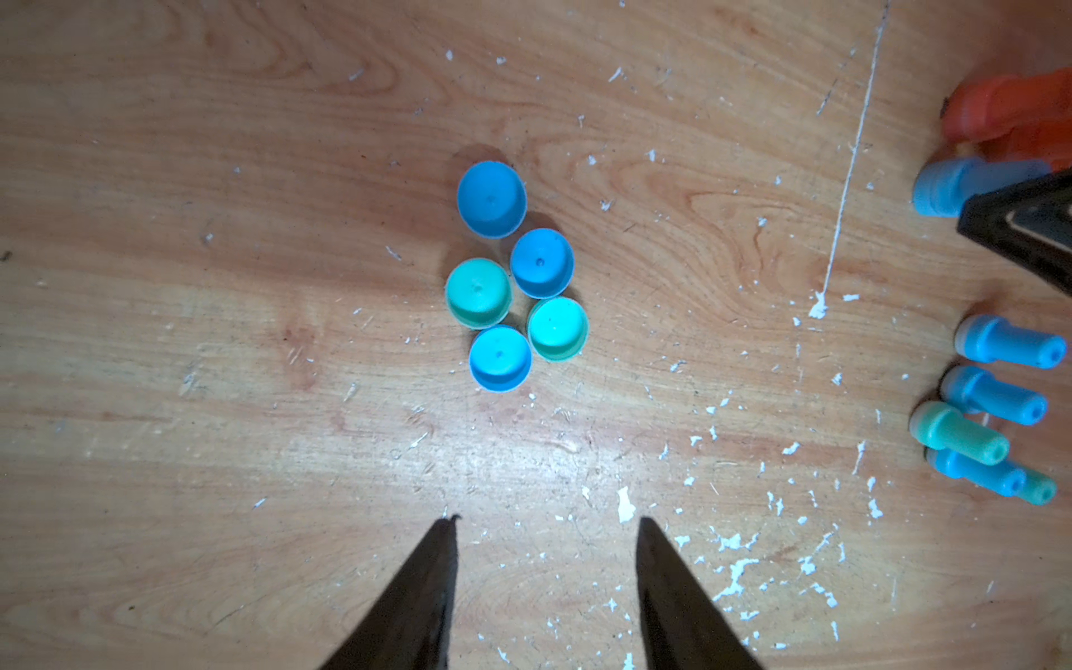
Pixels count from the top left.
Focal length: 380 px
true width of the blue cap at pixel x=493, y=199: 1.0 in.
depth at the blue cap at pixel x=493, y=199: 5.7 in.
